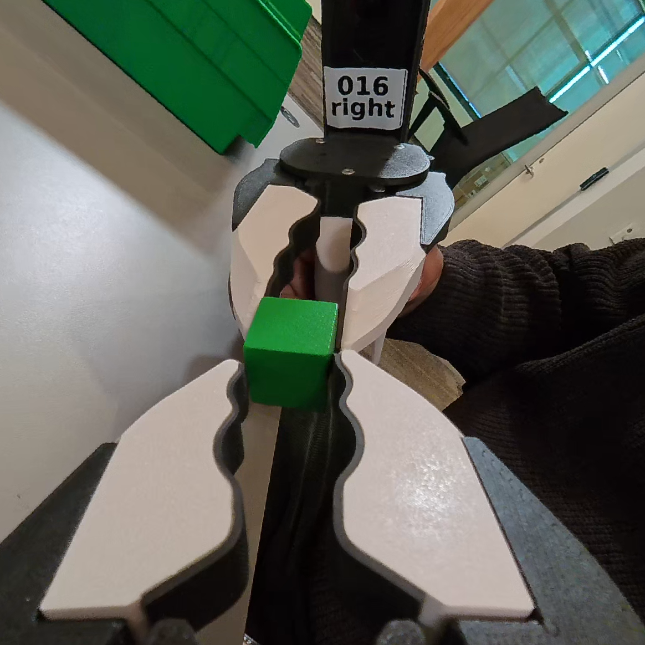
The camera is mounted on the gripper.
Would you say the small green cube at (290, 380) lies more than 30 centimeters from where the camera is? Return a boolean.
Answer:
false
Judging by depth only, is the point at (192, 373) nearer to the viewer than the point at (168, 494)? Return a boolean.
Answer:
false
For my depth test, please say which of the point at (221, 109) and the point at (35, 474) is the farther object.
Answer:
the point at (221, 109)
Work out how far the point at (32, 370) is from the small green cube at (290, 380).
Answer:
10.6 centimeters
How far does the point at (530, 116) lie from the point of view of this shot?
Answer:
201.4 centimeters
